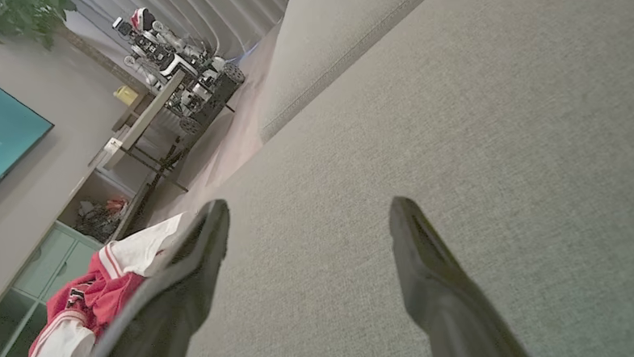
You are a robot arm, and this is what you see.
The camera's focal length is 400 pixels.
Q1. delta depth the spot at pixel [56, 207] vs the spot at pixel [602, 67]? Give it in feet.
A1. 7.8

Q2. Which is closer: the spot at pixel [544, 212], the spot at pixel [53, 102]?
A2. spot at pixel [544, 212]

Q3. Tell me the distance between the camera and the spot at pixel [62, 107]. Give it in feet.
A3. 9.6

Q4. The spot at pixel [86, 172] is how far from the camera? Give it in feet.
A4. 8.5

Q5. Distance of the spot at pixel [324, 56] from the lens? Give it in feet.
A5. 2.3

